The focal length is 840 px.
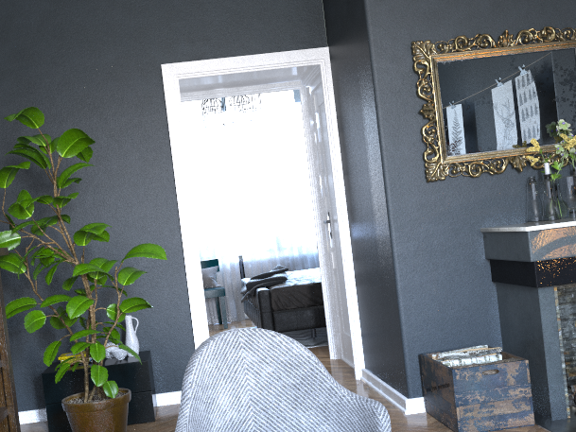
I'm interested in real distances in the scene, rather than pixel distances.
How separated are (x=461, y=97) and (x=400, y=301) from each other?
1165 mm

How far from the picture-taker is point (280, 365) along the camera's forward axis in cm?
260

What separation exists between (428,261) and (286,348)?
7.32ft

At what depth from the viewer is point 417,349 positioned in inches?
184

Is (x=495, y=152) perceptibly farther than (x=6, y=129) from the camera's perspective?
No

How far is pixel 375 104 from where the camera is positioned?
467 cm

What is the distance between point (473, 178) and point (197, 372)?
2.70 meters

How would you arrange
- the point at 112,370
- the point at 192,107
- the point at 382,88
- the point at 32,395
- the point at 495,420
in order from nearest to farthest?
the point at 495,420 < the point at 382,88 < the point at 112,370 < the point at 32,395 < the point at 192,107

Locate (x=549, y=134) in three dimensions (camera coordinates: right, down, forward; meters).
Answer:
(1.44, -0.45, 4.77)

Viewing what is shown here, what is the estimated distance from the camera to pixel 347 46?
5.20 metres

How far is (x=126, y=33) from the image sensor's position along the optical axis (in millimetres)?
5627

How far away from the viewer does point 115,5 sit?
5623mm

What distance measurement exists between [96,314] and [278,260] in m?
4.89

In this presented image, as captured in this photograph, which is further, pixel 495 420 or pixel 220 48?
pixel 220 48

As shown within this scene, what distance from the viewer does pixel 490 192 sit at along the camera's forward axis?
187 inches

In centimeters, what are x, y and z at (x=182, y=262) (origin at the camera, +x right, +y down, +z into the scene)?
(-72, 31, 564)

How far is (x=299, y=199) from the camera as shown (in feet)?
33.8

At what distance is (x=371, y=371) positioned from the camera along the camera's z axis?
5.56 meters

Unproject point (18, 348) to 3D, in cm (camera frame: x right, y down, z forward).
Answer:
(-180, 88, 548)

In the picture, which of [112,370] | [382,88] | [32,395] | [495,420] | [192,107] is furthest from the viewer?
[192,107]

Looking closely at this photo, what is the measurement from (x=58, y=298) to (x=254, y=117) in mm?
6058

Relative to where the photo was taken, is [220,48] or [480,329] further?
[220,48]

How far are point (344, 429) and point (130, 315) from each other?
330 centimetres
